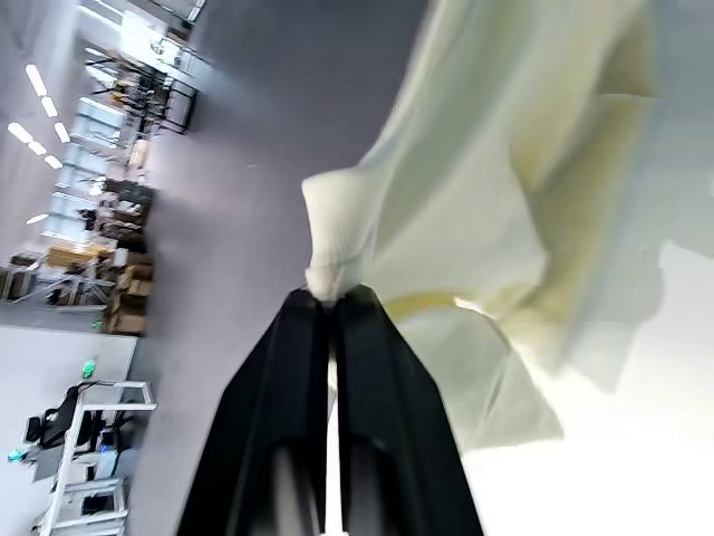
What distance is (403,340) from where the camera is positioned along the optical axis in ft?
0.233

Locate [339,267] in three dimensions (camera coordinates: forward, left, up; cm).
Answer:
(7.8, 0.4, 0.4)

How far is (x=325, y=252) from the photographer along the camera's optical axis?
78mm

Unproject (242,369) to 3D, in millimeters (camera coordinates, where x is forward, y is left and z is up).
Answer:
(65, 22, -16)

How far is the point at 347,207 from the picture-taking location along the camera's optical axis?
0.077 m

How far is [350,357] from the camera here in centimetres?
6.5

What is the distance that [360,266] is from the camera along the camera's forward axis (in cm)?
8.0

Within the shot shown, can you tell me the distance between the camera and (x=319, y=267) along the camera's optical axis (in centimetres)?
7.9

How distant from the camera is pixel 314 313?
0.240 ft

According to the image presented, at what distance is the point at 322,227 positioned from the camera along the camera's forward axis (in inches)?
3.07

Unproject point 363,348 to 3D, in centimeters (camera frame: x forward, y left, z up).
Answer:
(6.6, -0.1, -1.3)

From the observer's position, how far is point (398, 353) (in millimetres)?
66
